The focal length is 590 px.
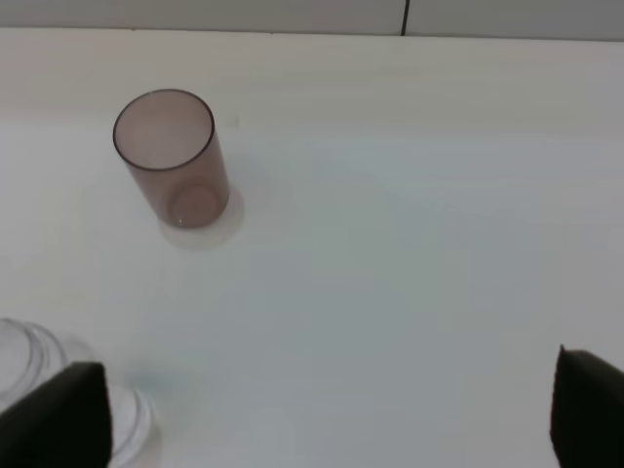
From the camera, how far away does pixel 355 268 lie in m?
0.47

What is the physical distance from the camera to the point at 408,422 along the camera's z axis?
41.4cm

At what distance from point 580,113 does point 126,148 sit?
394mm

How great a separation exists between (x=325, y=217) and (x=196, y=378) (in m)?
0.16

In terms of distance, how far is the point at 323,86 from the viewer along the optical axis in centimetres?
56.4

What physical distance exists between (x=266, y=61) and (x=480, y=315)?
31.5cm

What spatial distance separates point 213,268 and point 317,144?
0.15 metres

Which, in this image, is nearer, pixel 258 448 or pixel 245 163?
pixel 258 448

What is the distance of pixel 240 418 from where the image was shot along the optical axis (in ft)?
1.37

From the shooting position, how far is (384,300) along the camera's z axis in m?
0.46

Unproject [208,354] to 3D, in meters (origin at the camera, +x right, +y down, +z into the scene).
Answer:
(-0.079, 0.088, 0.441)

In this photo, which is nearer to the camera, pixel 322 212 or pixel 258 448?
pixel 258 448

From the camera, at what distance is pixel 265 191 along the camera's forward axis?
508 mm

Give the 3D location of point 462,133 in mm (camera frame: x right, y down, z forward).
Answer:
(132, -91, 532)

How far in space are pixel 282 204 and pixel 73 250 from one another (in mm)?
173

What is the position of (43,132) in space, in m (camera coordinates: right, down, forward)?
(-0.246, -0.094, 0.545)

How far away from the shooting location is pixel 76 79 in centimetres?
57.6

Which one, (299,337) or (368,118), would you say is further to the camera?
(368,118)

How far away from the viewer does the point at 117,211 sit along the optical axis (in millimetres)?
502

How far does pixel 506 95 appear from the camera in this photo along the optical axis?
0.55 m

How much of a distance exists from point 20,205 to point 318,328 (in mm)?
275
